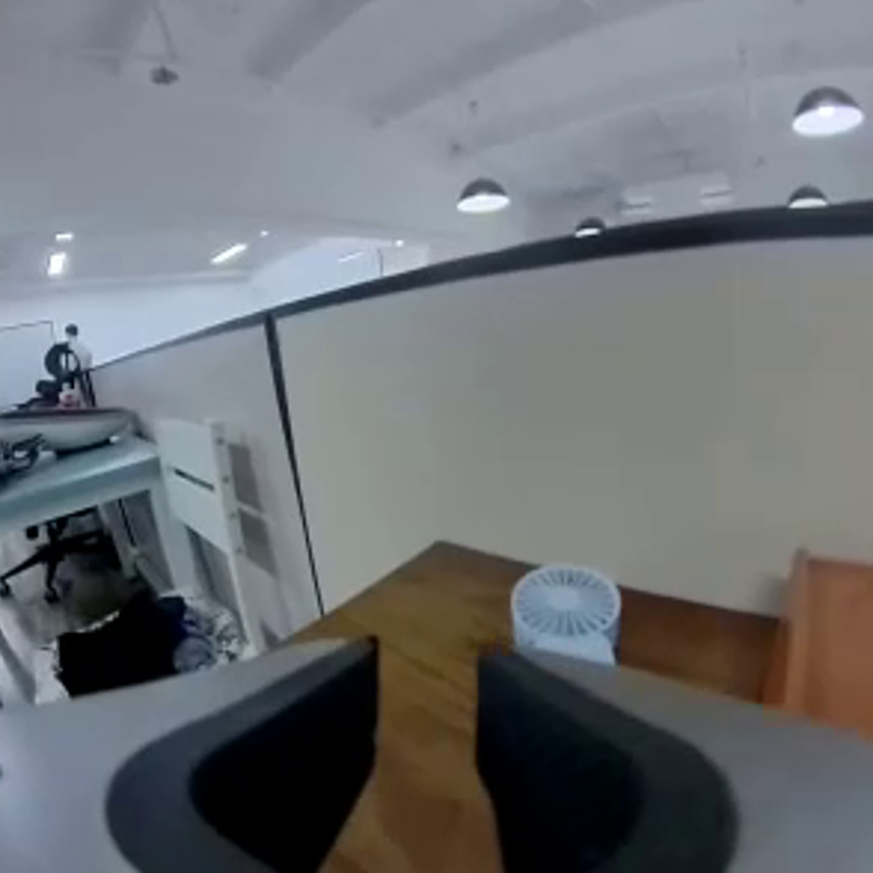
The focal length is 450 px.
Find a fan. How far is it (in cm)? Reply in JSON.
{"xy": [571, 613], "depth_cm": 26.3}
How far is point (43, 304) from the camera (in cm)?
356.2
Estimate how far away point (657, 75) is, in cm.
321.7
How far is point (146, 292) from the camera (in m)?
4.161
